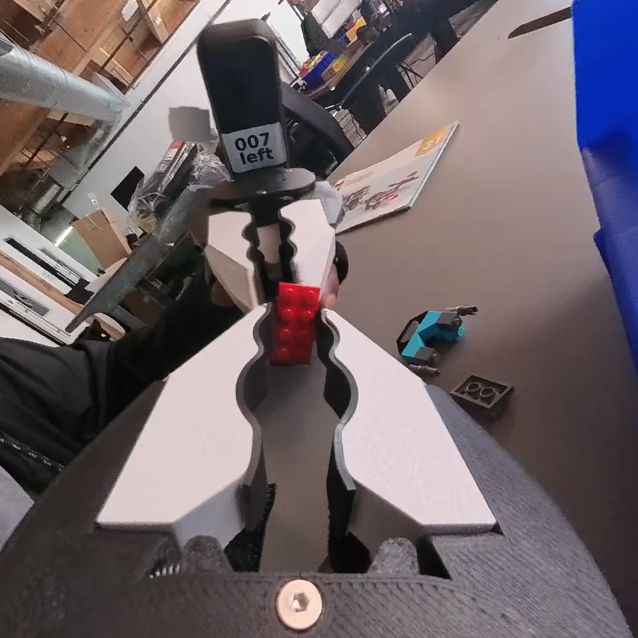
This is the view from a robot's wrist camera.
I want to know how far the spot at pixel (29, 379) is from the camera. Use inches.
13.6in from the camera.
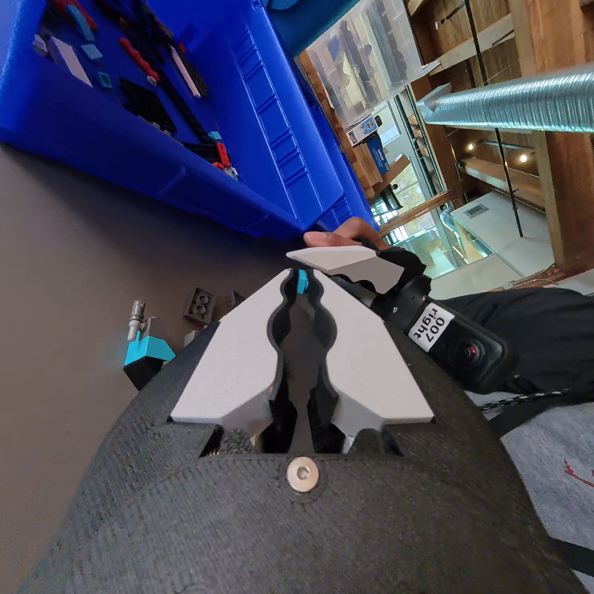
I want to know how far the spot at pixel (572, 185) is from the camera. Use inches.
118.2in from the camera.
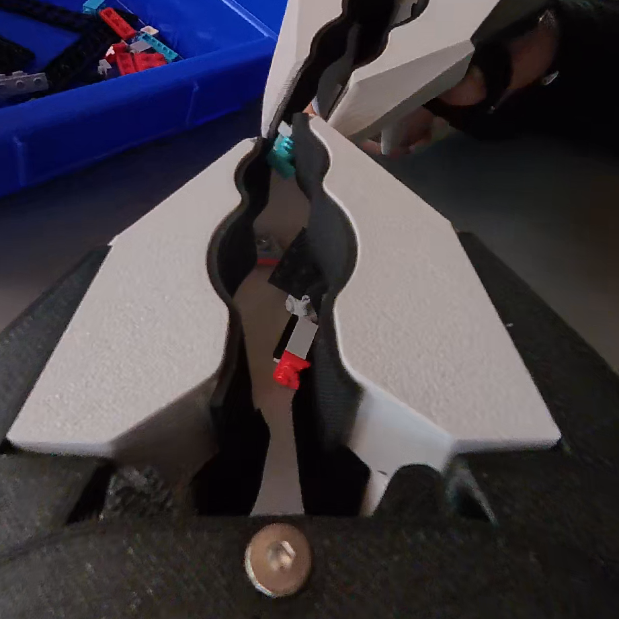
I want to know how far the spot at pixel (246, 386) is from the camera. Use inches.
8.0in from the camera.
